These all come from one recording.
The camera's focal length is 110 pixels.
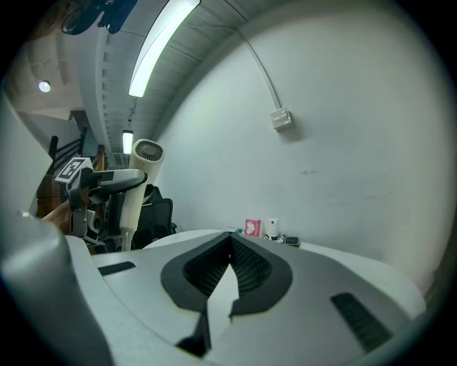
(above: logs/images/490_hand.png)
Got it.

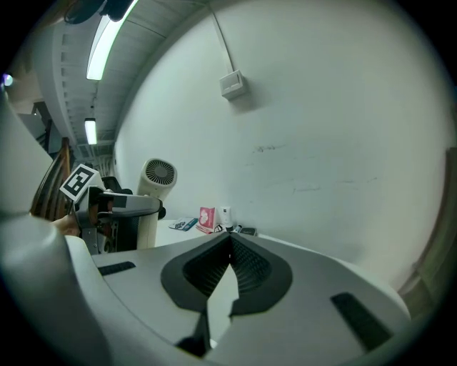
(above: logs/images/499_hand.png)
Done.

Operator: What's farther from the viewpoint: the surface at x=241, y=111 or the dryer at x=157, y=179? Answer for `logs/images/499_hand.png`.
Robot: surface at x=241, y=111
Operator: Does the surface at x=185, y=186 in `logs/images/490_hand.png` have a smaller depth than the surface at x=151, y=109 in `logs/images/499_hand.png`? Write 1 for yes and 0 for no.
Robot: 0
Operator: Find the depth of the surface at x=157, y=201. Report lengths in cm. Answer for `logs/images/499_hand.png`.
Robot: 16.1
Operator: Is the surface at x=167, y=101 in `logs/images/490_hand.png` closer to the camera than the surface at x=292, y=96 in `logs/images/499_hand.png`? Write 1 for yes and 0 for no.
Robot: 0
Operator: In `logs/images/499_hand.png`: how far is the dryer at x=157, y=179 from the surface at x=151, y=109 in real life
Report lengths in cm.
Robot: 93.1
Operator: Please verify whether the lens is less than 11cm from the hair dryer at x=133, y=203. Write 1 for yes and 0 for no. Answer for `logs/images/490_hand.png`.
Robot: 0
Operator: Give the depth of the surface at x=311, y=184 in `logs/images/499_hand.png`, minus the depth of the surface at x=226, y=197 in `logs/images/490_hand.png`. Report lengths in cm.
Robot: -44.0
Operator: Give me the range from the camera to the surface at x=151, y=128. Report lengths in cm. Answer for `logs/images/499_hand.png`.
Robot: 70.9
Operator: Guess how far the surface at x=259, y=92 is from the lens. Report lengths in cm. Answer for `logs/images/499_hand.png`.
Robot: 30.7
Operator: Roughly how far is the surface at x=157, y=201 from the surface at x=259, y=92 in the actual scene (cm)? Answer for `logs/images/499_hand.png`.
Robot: 43.8
